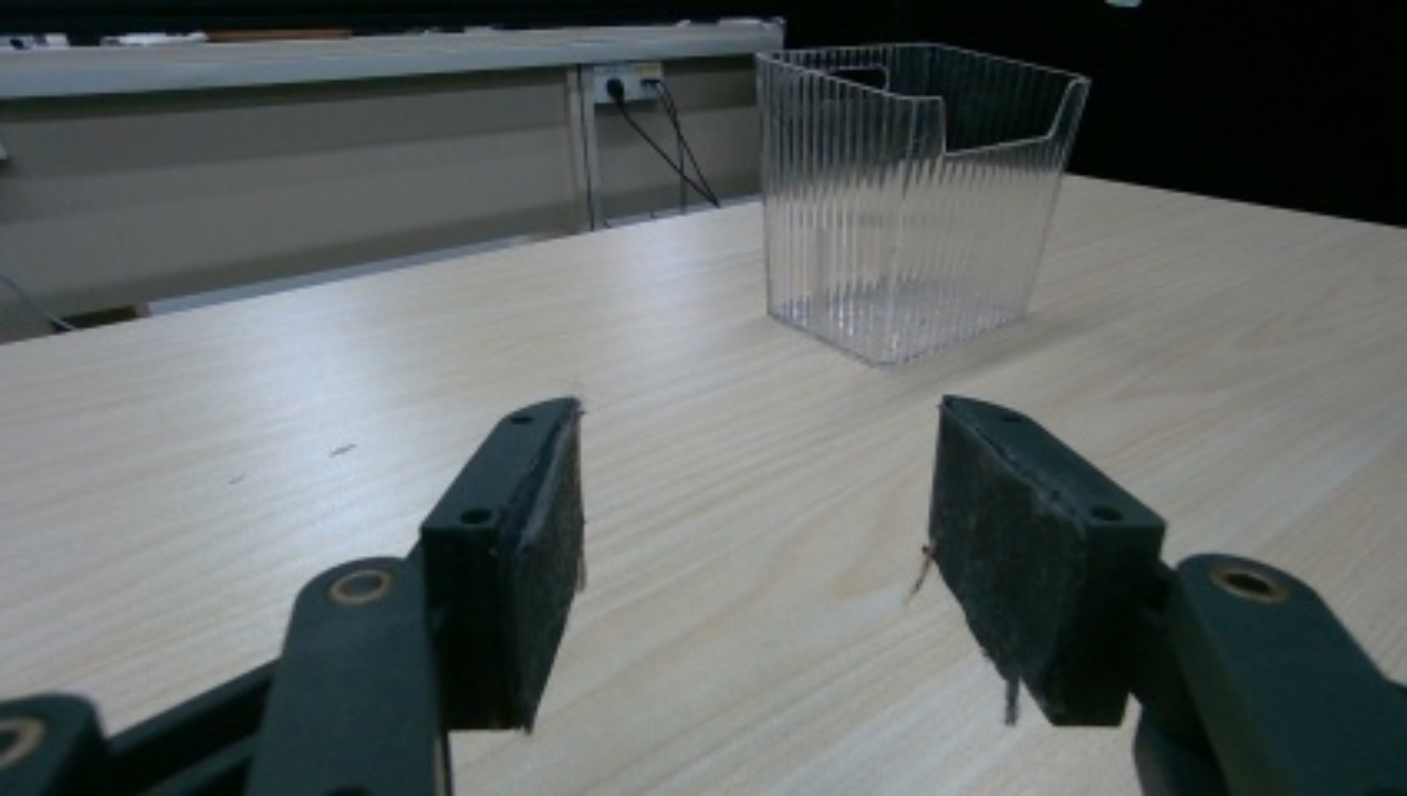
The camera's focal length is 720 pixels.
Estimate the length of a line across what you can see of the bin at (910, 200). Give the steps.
True size ≈ 12.4 cm
Edge pixels: (764, 203), (1053, 203)
Size in the image = 1053 - 764 = 289 px
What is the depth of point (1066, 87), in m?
0.297
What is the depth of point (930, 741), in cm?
14.8
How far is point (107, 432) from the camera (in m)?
0.262
